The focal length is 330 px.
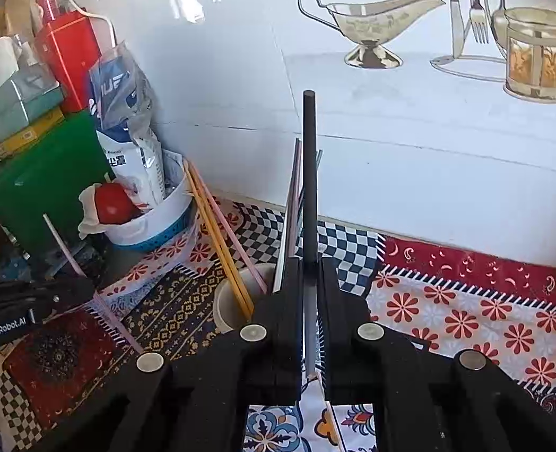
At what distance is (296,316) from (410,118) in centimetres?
25.1

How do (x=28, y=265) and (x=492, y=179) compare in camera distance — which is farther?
(x=28, y=265)

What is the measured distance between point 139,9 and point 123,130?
18.8cm

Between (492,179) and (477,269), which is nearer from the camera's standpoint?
(492,179)

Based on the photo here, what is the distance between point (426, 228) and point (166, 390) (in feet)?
1.156

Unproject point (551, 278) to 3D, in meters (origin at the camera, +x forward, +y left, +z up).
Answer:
(0.270, -0.303, -0.070)

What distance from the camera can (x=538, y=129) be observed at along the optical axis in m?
0.201

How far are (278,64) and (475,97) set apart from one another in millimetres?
203

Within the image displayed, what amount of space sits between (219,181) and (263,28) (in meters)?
0.297

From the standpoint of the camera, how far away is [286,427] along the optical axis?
29.7 cm

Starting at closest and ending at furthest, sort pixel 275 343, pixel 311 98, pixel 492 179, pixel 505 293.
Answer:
pixel 275 343
pixel 311 98
pixel 492 179
pixel 505 293

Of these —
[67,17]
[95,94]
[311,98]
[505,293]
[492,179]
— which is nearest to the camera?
[311,98]

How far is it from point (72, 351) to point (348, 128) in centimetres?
52.3

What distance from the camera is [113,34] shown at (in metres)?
0.440

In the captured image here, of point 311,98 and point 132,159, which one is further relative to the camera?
point 132,159

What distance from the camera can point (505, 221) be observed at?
0.922 ft

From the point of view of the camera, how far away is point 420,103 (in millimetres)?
258

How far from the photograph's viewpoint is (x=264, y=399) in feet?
0.241

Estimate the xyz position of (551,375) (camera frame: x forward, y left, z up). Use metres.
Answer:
(0.229, -0.280, -0.172)

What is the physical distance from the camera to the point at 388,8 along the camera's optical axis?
21.2cm

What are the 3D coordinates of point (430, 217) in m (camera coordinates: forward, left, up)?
(0.341, -0.171, 0.007)

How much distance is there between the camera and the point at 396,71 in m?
0.250

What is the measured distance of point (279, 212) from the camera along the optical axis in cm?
48.2
